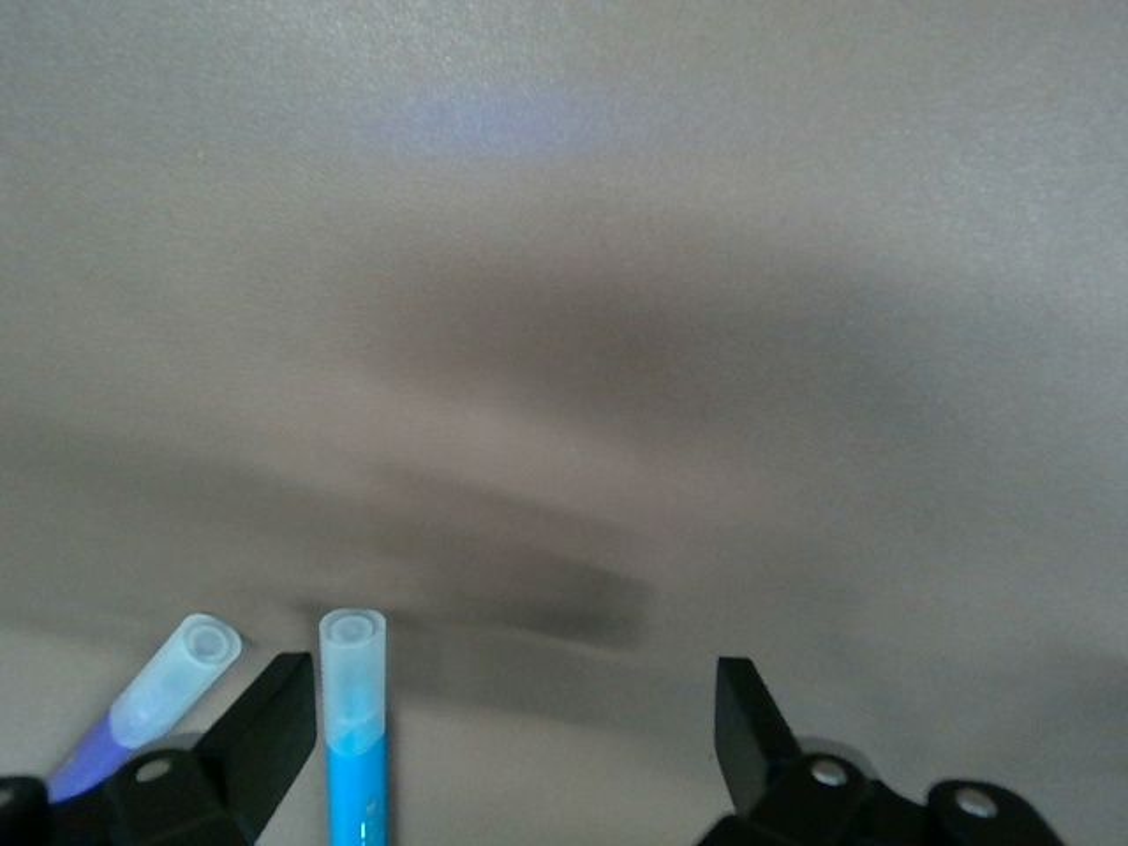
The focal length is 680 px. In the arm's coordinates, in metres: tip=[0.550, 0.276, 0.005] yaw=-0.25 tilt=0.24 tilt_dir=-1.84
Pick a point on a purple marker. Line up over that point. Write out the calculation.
Purple marker: pixel (168, 677)
Going straight down, the gripper lands at: (525, 648)
Offset right in the image ≈ -0.087 m
Offset up in the image ≈ 0.000 m
Image right, in the arm's axes = (cos(yaw), sin(yaw)) = (cos(-0.25), sin(-0.25)) = (0.969, -0.247)
Image up, in the arm's axes = (-sin(yaw), cos(yaw)) = (0.247, 0.969)
Move = offset right × image right + offset up × image up = -0.087 × (0.969, -0.247) + 0.000 × (0.247, 0.969) = (-0.084, 0.021) m
New position = tip + move = (0.550, 0.276) + (-0.084, 0.021) = (0.466, 0.297) m
Distance to move = √((-0.084)² + 0.021²) = 0.087 m
Already lined up (within 0.02 m)? 0.087 ≥ 0.02, so no
